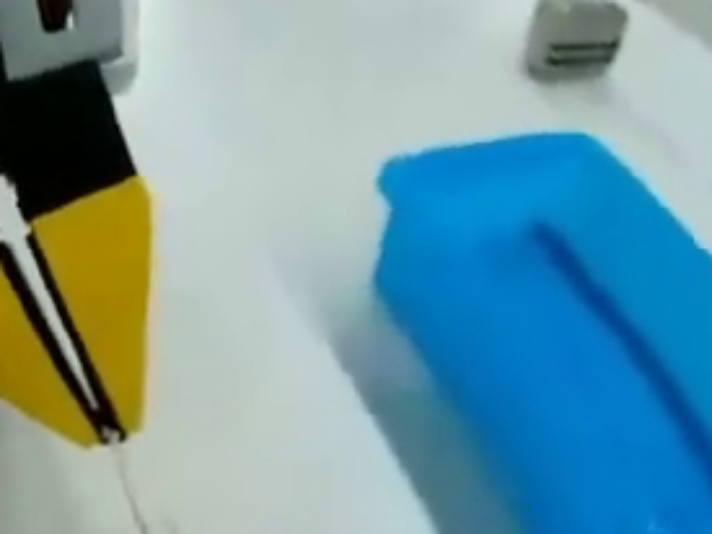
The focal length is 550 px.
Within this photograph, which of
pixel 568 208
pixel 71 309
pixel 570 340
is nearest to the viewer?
pixel 71 309

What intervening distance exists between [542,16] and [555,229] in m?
0.217

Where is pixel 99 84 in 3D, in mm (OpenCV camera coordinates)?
(-41, -32, 81)

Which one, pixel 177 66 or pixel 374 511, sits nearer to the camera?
pixel 374 511

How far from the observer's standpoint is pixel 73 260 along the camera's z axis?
8.3cm

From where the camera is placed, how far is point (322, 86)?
0.326 meters

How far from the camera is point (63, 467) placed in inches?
5.59

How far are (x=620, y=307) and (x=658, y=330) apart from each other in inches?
0.88

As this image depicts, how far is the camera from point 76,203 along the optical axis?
0.082 meters

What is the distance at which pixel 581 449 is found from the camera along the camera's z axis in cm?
13.3

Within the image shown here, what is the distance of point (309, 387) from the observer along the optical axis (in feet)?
0.594

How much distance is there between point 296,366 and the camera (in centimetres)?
18.6

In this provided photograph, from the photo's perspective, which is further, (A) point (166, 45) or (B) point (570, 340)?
(A) point (166, 45)

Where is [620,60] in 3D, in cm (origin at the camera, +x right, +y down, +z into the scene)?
(29.3, -21.8, 50.7)

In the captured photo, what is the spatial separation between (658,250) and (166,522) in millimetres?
217

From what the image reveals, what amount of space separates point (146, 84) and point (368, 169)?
14.8 cm

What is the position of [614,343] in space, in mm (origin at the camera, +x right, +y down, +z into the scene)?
(117, 29, 222)

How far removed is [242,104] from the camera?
11.70 inches

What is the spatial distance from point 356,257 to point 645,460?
0.146 metres

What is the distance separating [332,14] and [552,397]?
376 mm

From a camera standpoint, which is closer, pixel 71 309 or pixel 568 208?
pixel 71 309

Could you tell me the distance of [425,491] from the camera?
0.537ft

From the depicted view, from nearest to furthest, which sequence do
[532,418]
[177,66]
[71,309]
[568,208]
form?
[71,309] → [532,418] → [568,208] → [177,66]
